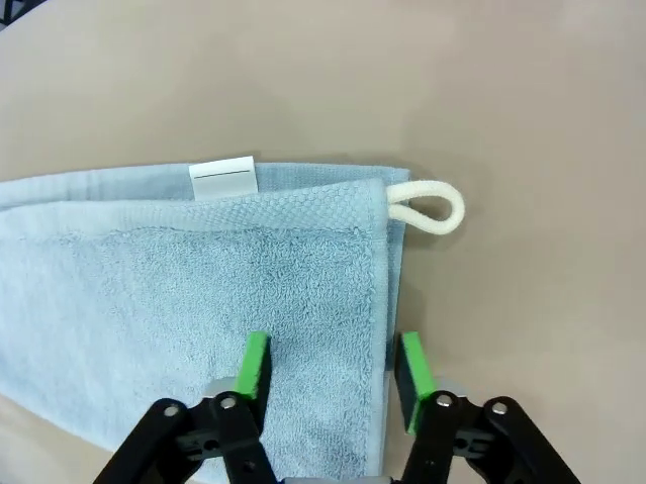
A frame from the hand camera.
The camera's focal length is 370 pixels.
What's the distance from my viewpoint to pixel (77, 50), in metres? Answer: 0.161 metres
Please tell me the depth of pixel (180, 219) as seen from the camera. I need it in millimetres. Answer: 154 millimetres
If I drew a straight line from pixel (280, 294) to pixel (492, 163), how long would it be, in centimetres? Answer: 10.2 centimetres
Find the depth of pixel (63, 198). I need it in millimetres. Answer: 176 millimetres
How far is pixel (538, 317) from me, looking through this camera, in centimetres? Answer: 13.7 centimetres
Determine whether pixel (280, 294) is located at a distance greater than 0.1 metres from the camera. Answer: Yep
